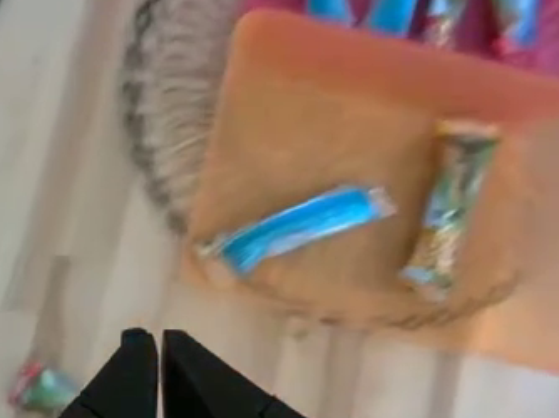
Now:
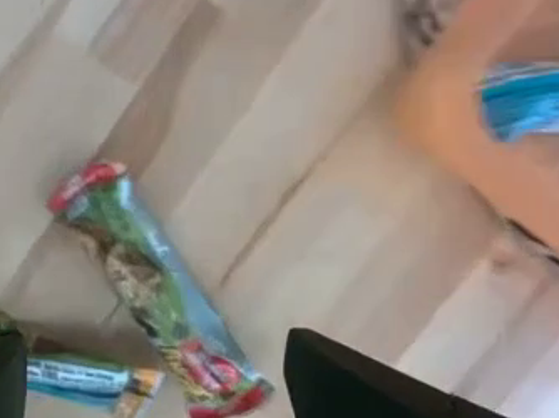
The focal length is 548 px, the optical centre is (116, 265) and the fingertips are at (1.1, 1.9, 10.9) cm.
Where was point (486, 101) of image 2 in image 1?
[225, 254]
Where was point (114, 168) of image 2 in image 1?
[38, 365]
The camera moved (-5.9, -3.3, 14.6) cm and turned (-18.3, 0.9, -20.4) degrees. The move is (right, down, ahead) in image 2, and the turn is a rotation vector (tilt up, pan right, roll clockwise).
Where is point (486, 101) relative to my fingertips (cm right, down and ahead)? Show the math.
In image 1: (225, 254)
Lens distortion: small
With the camera's turn undone = (225, 254) rotated by (18.3, -0.9, 20.4) degrees = (250, 116)
Disparity in x = 250 − 486 = -236 px
Pixels from centre = 250 − 116 = 134 px
Depth = (focal length × move right − pixels from centre × move ahead) / disparity = (548 × (-5.9) − 134 × 14.6) / (-236) = (-3233.2 − 1956.4) / (-236) = -5189.6 / (-236) = 22.0 cm
Right of the camera ≈ 15.0 cm
Down from the camera ≈ -6.7 cm
Offset = (right, down, depth) − fingertips = (15.0, -6.7, 22.0) − (1.1, 1.9, 10.9) = (13.9, -8.6, 11.1) cm
Between the fingers? no
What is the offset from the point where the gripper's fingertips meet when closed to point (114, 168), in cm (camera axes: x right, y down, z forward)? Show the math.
In image 1: (38, 365)
Lens distortion: small
With the camera's turn undone = (38, 365) rotated by (18.3, -0.9, 20.4) degrees = (30, 157)
Disparity in x = 30 − 114 = -84 px
Pixels from centre = 30 − 116 = -86 px
Depth = (focal length × move right − pixels from centre × move ahead) / disparity = (548 × (-5.9) − (-86) × 14.6) / (-84) = (-3233.2 − (-1255.6)) / (-84) = -1977.6 / (-84) = 23.5 cm
Right of the camera = (x − centre x) × depth / focal length = (114 − 116) × 23.5 / 548 = -0.1 cm
Down from the camera = (y − centre y) × depth / focal length = (168 − 265) × 23.5 / 548 = -4.2 cm
Offset = (right, down, depth) − fingertips = (-0.1, -4.2, 23.5) − (1.1, 1.9, 10.9) = (-1.2, -6.1, 12.6) cm
Between the fingers? no
